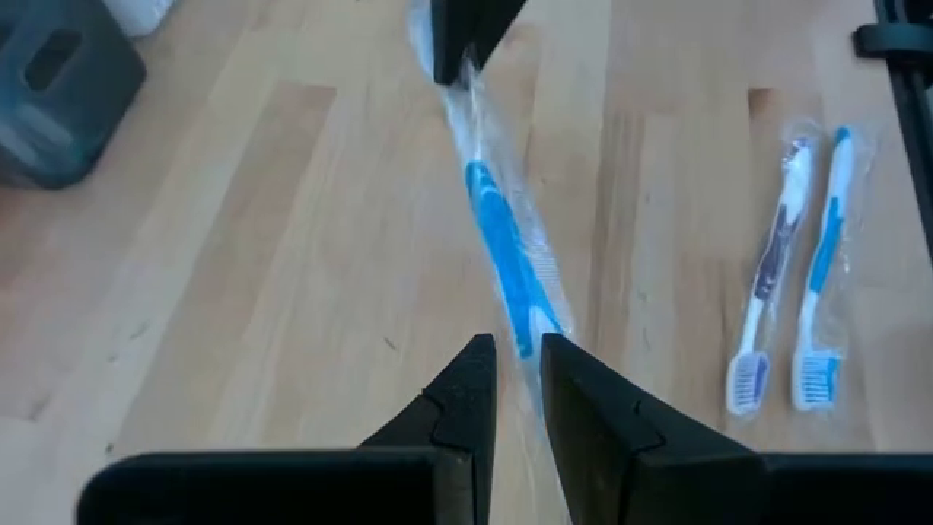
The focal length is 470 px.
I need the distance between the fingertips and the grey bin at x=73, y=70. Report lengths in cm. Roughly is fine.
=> 35
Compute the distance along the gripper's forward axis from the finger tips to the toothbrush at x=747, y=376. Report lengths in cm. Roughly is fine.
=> 10
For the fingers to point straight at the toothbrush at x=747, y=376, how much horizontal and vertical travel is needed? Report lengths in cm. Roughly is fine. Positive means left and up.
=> (-12, -7)
